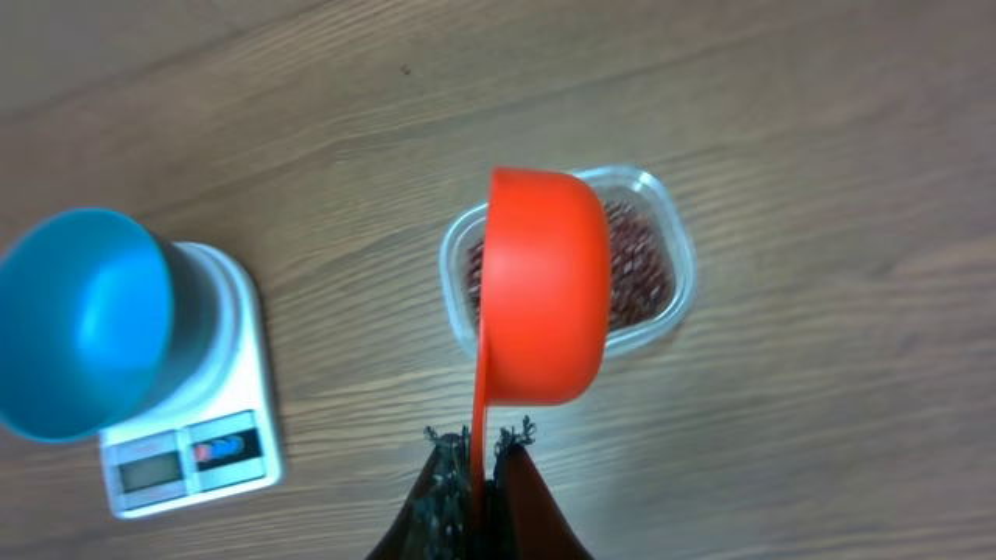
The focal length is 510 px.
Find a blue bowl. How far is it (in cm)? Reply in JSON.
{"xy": [98, 282], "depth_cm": 42.2}
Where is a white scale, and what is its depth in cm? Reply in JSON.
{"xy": [192, 453], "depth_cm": 41.1}
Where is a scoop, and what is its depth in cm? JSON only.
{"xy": [545, 273], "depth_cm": 9.0}
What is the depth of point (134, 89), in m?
0.52
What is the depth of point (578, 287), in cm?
9.1
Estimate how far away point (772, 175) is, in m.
0.38
